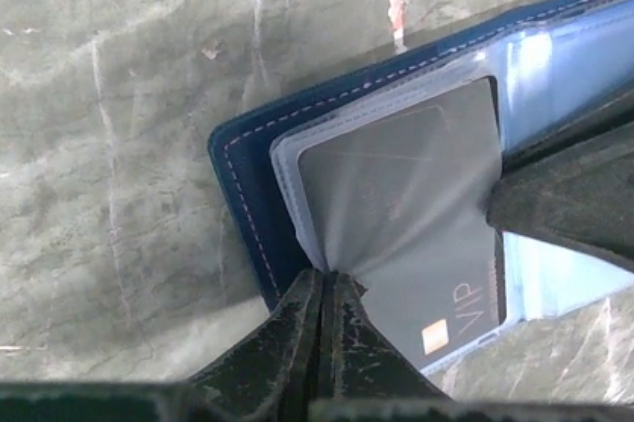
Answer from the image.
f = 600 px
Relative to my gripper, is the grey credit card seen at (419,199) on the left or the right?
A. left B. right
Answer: B. right
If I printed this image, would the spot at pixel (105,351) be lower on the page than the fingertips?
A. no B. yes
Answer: B. yes
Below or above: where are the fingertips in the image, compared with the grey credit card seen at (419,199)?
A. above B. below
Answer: B. below
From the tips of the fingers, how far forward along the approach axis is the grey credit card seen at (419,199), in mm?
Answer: 16 mm
